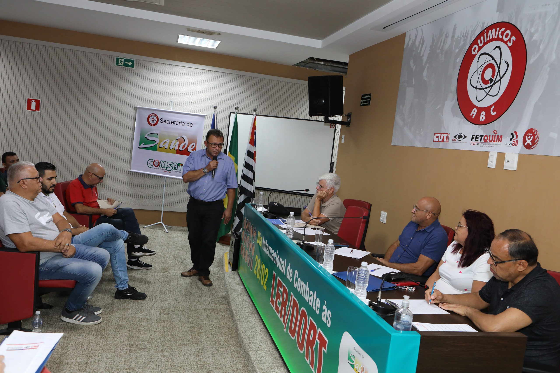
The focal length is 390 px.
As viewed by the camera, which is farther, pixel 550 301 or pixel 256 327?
pixel 256 327

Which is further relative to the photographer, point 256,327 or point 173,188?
point 173,188

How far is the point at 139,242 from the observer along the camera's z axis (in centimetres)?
387

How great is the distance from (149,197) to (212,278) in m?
2.72

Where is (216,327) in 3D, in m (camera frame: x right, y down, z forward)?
(-0.51, 1.15, 3.20)

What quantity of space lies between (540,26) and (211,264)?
12.4 ft

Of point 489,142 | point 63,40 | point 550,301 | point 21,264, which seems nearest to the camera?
point 550,301

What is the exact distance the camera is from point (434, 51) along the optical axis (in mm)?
3721

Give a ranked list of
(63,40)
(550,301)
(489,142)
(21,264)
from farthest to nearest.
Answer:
1. (63,40)
2. (489,142)
3. (21,264)
4. (550,301)

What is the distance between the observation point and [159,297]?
3654 millimetres

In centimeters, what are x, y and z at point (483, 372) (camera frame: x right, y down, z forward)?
(83, 76, 161)

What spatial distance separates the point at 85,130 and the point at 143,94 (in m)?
1.05

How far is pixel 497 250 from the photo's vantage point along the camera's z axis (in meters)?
1.90

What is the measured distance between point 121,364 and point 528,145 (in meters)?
3.08

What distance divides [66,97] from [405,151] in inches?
199

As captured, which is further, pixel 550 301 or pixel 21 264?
pixel 21 264

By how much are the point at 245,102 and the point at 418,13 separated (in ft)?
11.6

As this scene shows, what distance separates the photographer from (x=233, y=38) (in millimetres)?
5344

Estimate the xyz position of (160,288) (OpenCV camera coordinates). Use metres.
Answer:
(-1.18, 1.00, 3.88)

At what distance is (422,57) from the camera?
3869mm

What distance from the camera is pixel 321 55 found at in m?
5.79

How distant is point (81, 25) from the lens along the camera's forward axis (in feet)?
18.1

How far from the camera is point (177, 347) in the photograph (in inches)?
112
